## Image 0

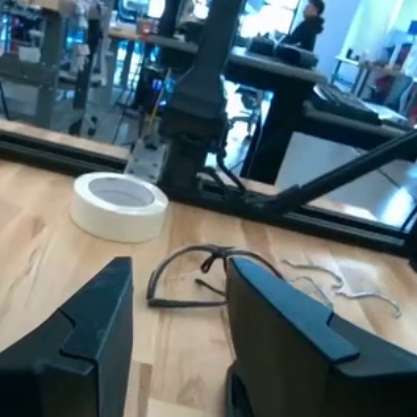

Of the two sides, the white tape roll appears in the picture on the left.
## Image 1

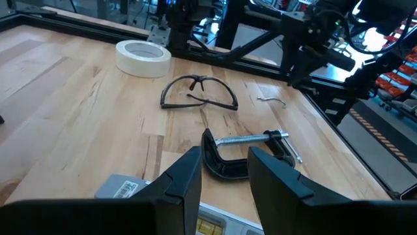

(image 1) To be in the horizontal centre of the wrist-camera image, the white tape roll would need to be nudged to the right.
